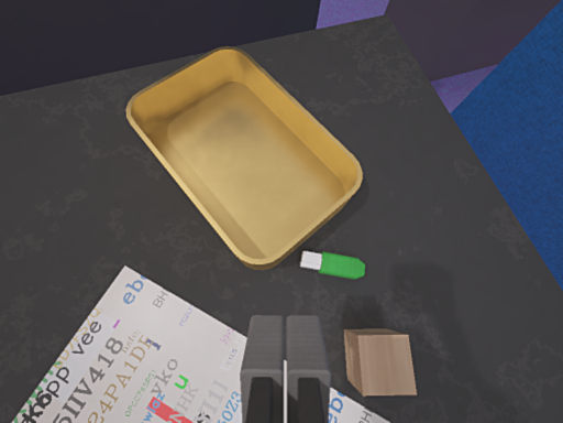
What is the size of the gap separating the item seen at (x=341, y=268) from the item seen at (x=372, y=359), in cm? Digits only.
3.7

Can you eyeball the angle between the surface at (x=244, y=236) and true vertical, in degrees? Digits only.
90

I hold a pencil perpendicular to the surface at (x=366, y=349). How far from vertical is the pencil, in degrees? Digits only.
0

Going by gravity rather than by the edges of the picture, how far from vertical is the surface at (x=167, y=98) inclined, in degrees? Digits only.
0

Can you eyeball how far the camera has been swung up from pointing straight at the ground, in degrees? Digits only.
18

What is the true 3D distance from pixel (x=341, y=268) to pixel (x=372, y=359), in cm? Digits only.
6.2

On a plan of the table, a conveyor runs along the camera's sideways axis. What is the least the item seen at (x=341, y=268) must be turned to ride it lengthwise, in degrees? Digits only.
10

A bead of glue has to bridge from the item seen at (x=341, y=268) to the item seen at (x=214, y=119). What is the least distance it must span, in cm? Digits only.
0.6

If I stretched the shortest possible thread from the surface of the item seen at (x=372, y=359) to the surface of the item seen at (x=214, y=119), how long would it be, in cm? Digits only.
7.0

